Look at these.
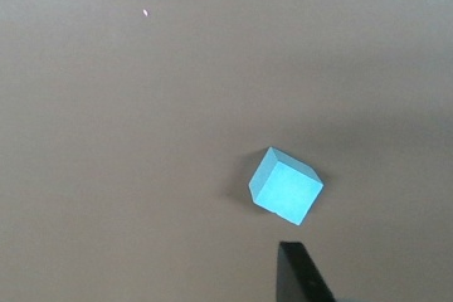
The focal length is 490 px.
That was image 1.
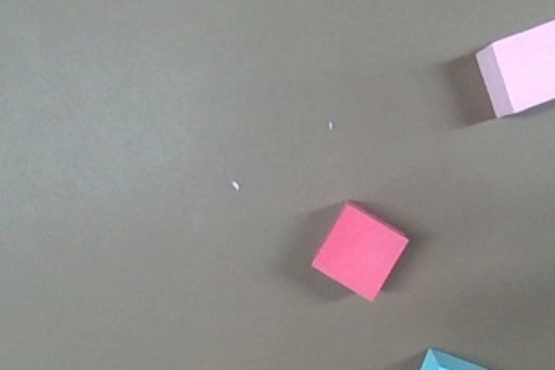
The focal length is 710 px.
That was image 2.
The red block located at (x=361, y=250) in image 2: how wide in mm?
65
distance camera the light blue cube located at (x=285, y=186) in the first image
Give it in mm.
578
